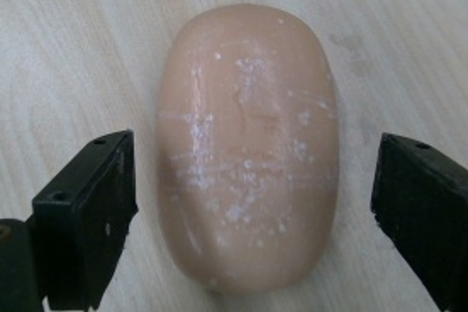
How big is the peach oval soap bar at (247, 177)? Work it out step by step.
Physical span ≈ 8.9 cm
Edges: (247, 5), (247, 292)
Span in pixels = 292 − 5 = 287 px
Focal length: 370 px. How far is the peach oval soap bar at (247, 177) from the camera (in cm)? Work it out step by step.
Depth = focal length × physical span / span in pixels = 370 × 8.9 / 287 = 11.5 cm
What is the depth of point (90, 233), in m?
0.069
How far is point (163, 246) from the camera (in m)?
0.131
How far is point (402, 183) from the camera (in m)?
0.084
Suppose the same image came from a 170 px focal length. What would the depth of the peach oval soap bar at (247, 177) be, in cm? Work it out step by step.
Depth = focal length × physical span / span in pixels = 170 × 8.9 / 287 = 5.3 cm
